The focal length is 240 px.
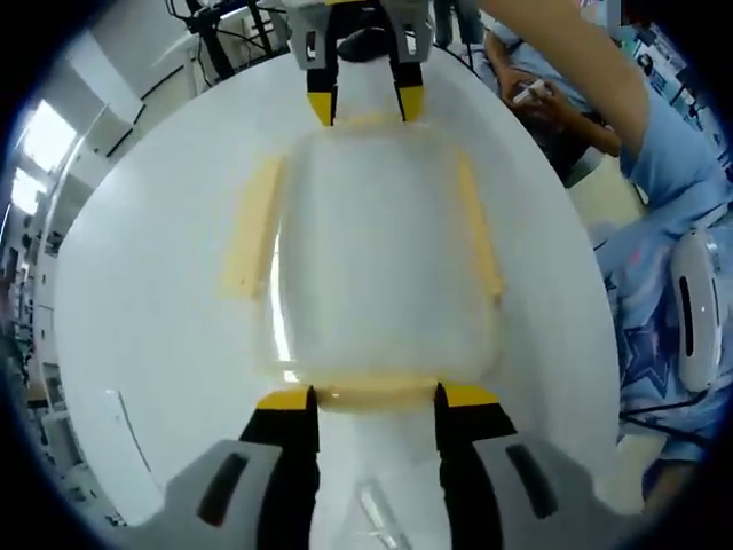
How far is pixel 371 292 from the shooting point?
0.505 feet

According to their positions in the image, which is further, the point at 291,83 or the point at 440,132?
the point at 291,83

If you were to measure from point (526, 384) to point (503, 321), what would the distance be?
61 millimetres

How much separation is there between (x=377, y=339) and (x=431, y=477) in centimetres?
13.7

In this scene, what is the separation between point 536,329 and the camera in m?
0.167

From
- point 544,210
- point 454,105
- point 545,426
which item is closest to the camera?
point 545,426

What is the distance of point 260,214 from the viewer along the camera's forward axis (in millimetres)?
197

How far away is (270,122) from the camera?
23.2 cm

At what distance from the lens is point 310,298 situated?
156mm

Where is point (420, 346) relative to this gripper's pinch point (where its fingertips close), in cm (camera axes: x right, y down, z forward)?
(3.3, -0.3, 2.6)

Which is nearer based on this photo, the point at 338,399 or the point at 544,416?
the point at 338,399

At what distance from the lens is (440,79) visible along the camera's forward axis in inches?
9.31

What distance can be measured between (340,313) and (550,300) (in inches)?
7.00

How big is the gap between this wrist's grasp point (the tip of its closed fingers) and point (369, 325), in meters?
0.031

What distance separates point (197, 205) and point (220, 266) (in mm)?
91

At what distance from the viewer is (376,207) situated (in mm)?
172

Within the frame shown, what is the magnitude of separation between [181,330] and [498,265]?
0.303 metres

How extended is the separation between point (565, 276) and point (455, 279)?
12.4 centimetres

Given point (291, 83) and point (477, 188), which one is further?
point (291, 83)

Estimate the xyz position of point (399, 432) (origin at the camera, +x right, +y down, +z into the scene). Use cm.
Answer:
(2.0, 12.2, 15.7)

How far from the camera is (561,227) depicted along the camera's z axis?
0.185 m

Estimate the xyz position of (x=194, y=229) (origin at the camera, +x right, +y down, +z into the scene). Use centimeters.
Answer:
(-19.4, -4.7, 20.6)

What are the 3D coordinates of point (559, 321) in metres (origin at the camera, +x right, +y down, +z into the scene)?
(0.166, 0.043, 0.166)

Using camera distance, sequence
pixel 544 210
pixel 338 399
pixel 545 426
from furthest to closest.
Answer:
pixel 544 210, pixel 545 426, pixel 338 399

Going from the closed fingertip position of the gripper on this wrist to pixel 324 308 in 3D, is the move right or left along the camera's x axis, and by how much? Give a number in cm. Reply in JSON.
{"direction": "left", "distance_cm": 2.9}

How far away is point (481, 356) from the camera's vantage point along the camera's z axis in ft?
0.517

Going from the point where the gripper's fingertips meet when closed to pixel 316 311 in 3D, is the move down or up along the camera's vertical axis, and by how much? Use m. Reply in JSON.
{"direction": "up", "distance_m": 0.026}
